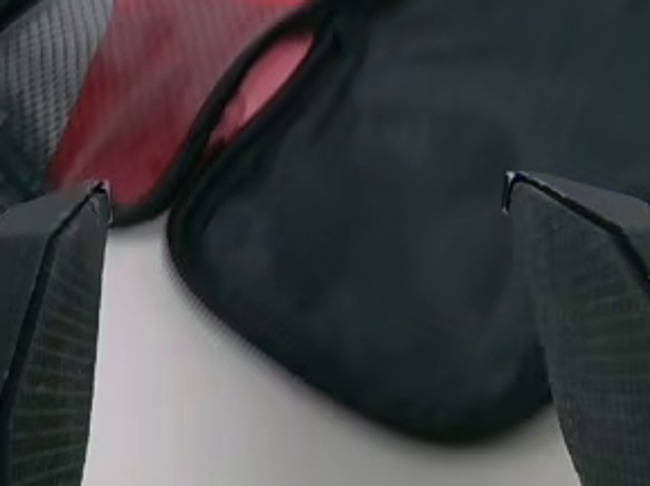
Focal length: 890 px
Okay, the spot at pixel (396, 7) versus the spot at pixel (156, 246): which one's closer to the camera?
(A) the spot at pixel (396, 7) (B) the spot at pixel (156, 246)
B
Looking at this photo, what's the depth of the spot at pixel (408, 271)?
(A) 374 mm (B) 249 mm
B
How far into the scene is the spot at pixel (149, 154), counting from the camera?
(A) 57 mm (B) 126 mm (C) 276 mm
C
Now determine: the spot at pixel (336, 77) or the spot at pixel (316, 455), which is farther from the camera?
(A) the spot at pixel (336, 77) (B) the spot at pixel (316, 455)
A
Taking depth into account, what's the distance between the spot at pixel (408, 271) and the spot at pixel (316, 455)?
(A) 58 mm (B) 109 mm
A
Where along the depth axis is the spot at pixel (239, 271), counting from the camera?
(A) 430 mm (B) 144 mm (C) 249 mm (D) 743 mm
C
